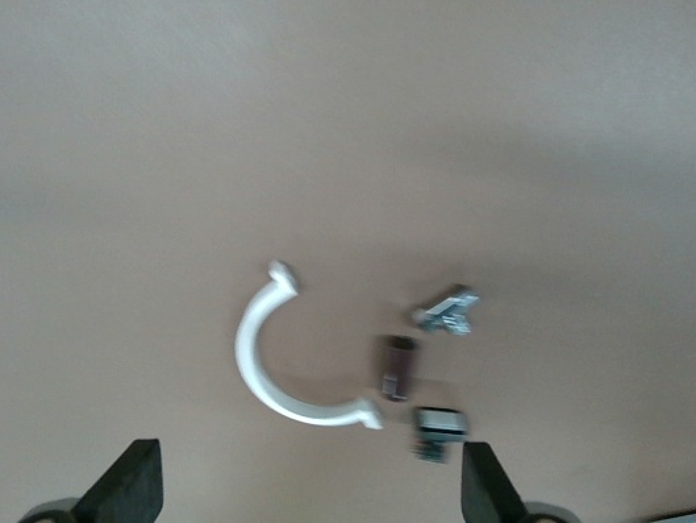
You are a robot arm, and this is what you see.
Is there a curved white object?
Yes, there is.
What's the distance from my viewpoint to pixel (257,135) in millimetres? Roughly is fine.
449
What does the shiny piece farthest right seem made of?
Metal
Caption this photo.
Small parts between gripper fingers
